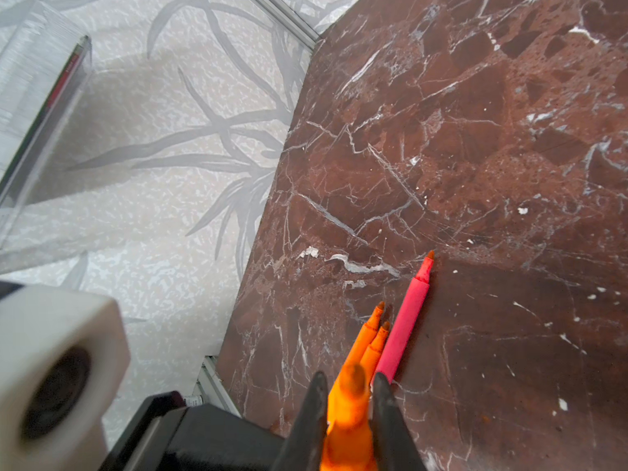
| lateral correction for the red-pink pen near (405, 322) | Right 5.3 cm. |
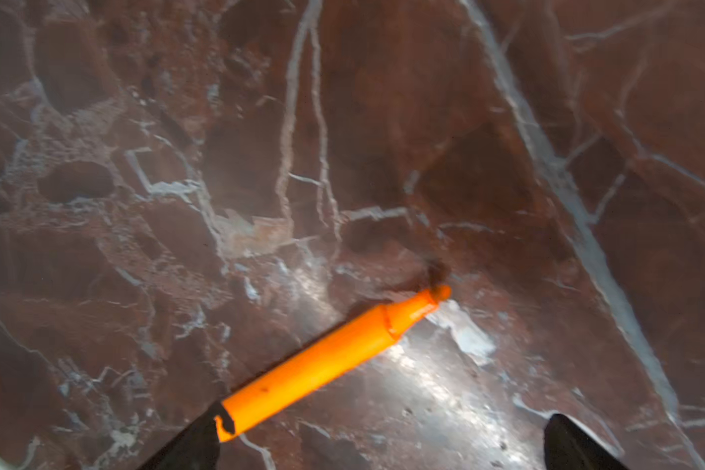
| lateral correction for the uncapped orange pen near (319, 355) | Left 2.4 cm. |
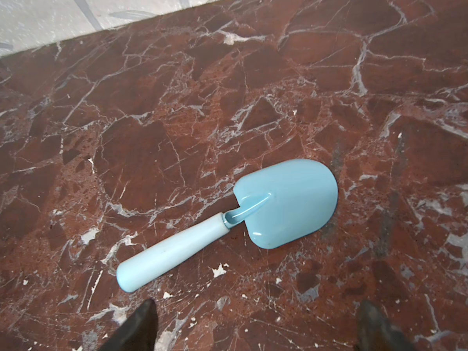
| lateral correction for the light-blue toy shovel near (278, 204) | Right 2.3 cm. |
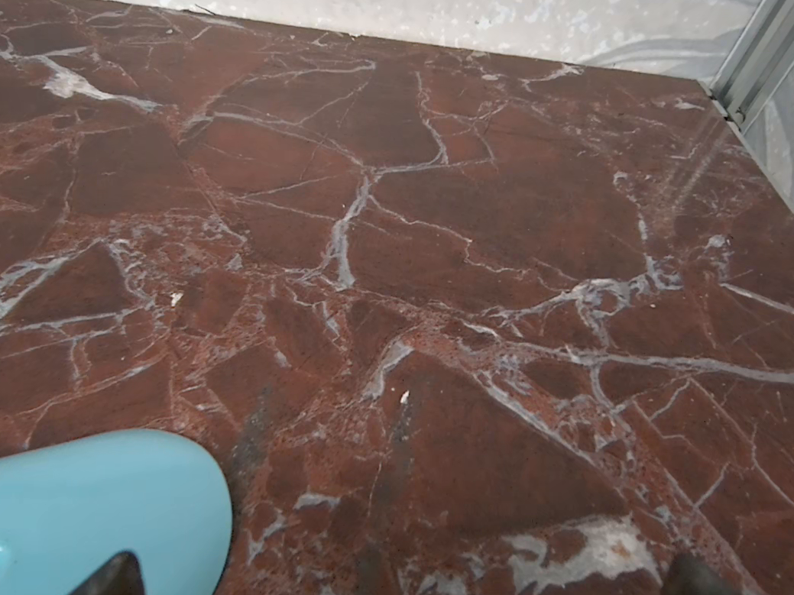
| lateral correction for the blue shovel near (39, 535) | Left 9.5 cm. |
